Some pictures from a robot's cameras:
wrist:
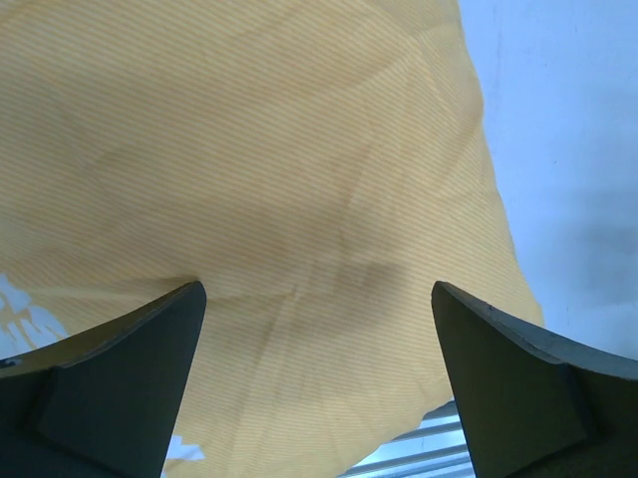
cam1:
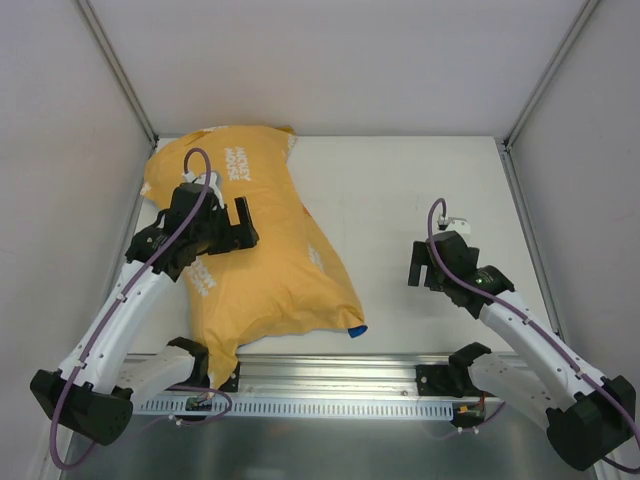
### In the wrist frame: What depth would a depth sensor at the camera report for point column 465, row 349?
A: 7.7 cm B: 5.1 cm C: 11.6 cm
C

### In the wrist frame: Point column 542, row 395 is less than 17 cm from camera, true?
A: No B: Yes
B

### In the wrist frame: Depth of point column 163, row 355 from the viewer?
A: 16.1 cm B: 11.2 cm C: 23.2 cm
B

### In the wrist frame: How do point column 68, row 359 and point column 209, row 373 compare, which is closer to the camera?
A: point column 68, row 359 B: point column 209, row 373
A

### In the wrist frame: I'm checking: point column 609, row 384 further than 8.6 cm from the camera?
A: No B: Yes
A

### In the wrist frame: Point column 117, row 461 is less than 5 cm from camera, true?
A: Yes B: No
B

